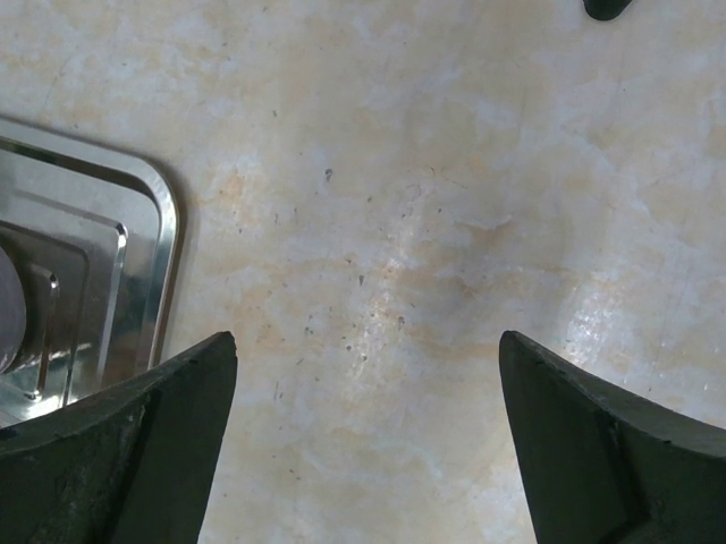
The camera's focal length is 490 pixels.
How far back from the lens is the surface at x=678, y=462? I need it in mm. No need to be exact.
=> 61 mm
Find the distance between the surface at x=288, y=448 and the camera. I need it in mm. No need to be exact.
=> 276 mm
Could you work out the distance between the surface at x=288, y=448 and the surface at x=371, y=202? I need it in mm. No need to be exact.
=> 144 mm
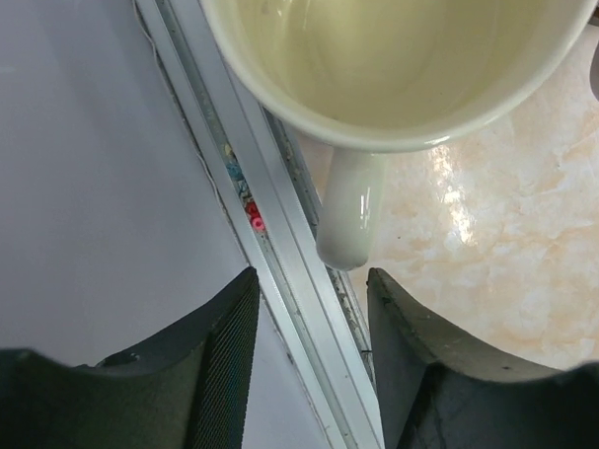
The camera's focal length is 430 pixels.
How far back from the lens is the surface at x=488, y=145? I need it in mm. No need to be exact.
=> 188 mm
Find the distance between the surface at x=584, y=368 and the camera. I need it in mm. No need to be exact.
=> 35 mm
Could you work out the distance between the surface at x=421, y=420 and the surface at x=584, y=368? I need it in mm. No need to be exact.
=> 43 mm
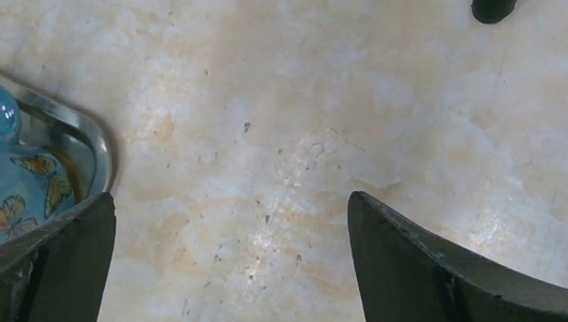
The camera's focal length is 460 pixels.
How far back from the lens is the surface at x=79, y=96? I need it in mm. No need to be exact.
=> 315 mm
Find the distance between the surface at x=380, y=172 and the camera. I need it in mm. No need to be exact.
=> 264 mm
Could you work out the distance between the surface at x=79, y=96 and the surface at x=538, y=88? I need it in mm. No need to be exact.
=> 282 mm
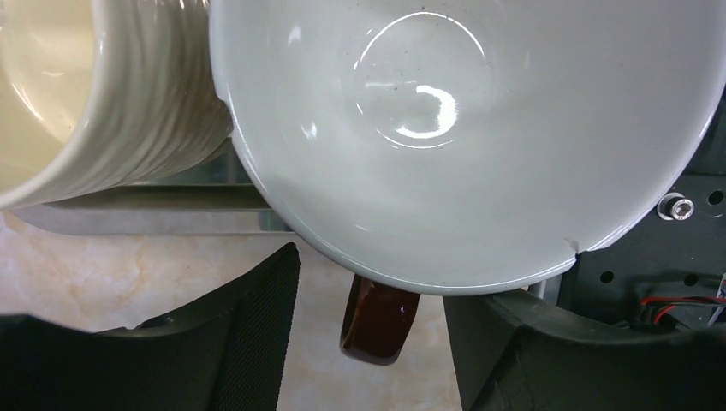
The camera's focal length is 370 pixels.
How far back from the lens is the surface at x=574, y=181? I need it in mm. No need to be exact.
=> 104 mm
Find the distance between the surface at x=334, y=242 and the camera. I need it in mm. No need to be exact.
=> 90 mm
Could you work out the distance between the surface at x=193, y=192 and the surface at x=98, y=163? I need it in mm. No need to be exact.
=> 79 mm
